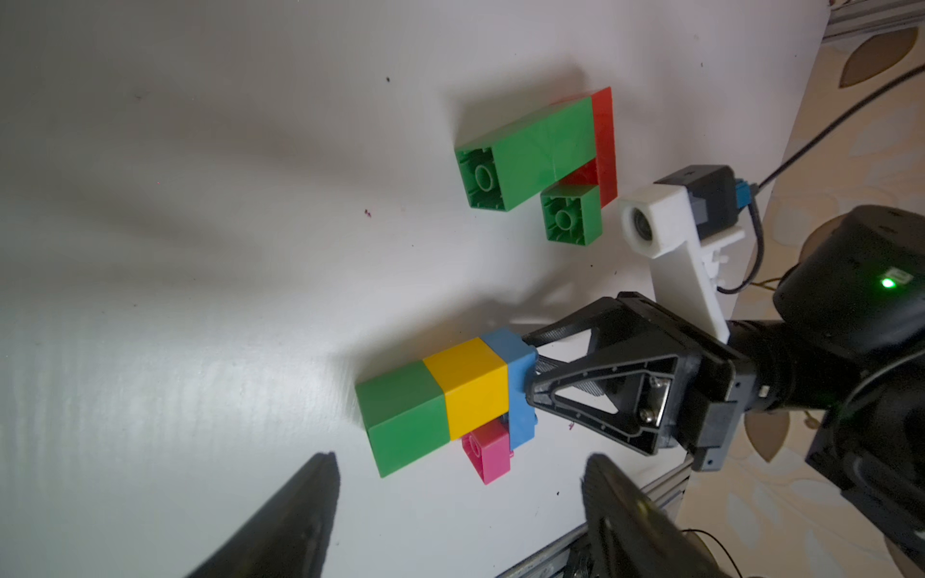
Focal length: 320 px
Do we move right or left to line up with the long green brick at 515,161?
For the long green brick at 515,161, it's right.
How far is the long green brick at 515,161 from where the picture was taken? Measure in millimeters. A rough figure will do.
Its depth is about 156 millimetres.
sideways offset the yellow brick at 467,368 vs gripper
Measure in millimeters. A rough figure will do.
Should be 3 millimetres to the right.
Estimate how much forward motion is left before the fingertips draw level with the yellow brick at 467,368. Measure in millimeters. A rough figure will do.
Approximately 79 millimetres.
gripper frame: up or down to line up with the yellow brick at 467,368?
You'd move down.
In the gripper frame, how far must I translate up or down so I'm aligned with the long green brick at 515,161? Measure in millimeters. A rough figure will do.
Shift 69 millimetres up to line up.
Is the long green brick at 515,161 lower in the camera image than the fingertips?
No.
